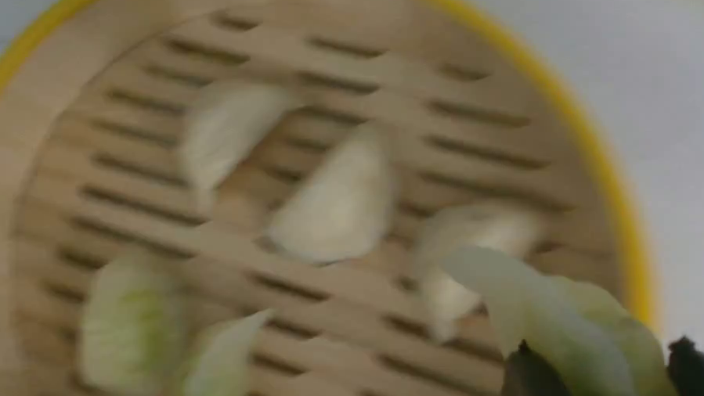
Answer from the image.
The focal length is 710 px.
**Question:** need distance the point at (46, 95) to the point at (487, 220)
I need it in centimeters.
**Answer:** 16.0 centimeters.

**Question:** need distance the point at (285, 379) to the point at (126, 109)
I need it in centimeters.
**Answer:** 11.9 centimeters.

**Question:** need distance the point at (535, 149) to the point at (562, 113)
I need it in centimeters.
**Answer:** 1.5 centimeters.

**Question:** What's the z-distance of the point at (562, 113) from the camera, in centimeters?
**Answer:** 23.8 centimeters.

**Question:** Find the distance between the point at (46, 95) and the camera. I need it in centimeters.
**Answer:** 25.3 centimeters.

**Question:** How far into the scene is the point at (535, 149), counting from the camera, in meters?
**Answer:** 0.240 meters.

